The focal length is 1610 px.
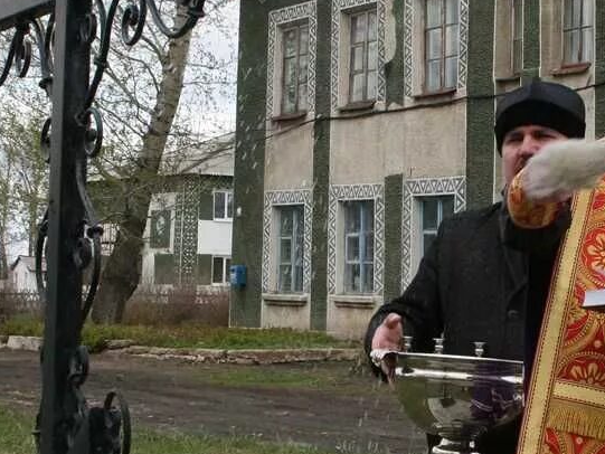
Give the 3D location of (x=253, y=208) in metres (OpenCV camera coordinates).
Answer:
(-0.91, -0.35, 30.47)

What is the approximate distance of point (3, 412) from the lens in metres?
16.4

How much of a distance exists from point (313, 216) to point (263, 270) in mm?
1855

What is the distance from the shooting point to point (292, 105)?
98.2 feet

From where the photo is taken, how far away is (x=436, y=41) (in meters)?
26.5

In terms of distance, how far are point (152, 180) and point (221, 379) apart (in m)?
9.67

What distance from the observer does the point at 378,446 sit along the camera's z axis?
535 inches

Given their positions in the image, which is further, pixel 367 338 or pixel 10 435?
pixel 10 435

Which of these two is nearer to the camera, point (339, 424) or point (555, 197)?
point (555, 197)

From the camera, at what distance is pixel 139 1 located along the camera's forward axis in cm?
347

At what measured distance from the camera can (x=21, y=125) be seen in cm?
3159

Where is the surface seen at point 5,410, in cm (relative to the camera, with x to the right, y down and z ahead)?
(-300, 187, 1661)

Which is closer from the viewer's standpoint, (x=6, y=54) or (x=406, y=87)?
(x=6, y=54)

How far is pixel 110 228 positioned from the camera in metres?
30.9

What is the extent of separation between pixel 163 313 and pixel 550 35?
481 inches

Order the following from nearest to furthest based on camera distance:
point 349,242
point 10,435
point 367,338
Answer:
1. point 367,338
2. point 10,435
3. point 349,242

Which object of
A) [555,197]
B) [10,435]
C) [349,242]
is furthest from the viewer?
[349,242]

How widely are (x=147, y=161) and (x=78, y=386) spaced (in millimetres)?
27577

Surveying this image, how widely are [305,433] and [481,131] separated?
37.6ft

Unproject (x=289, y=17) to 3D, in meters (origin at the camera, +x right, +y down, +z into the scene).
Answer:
(-0.24, -3.88, 30.08)

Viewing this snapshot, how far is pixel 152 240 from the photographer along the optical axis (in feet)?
187

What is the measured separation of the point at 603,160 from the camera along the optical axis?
300 cm

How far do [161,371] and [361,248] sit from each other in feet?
18.1
